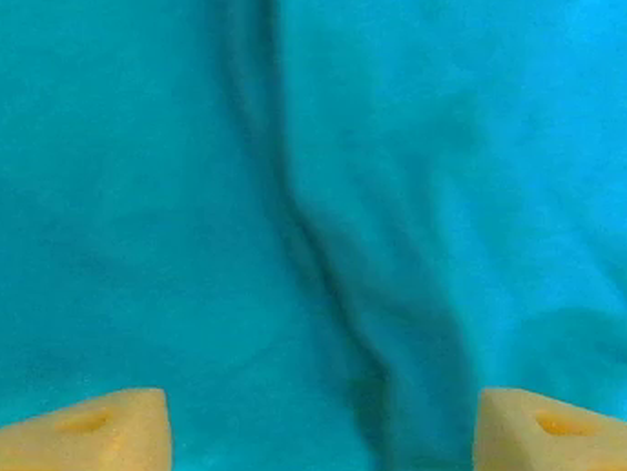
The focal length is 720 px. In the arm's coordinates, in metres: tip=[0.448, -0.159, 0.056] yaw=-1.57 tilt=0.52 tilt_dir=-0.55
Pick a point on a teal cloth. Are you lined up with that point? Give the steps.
Teal cloth: at (325, 81)
Going straight down, the gripper lands at: (268, 360)
Offset right in the image ≈ 0.010 m
Offset up in the image ≈ 0.049 m
Image right, in the arm's axes = (cos(yaw), sin(yaw)) = (cos(-1.57), sin(-1.57)) = (0.001, -1.000)
Image up, in the arm's axes = (-sin(yaw), cos(yaw)) = (1.000, 0.001)
Move = offset right × image right + offset up × image up = 0.010 × (0.001, -1.000) + 0.049 × (1.000, 0.001) = (0.049, -0.010) m
Goal = tip + move = (0.448, -0.159) + (0.049, -0.010) = (0.497, -0.169) m
Length of the move = √(0.049² + (-0.010)²) = 0.050 m
Lined up (within 0.02 m)? 0.050 ≥ 0.02, so no
